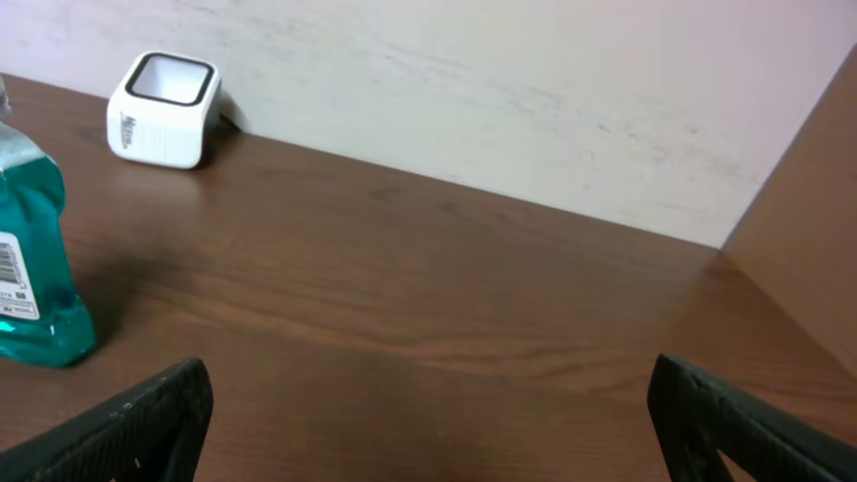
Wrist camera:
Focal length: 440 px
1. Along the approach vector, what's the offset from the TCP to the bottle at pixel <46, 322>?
11.2 cm ahead.
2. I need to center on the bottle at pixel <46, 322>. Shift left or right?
For the bottle at pixel <46, 322>, it's left.
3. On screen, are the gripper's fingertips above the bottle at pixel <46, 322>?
No.
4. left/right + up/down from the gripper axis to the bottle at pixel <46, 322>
You'd move 19.7 cm left and 6.1 cm down.
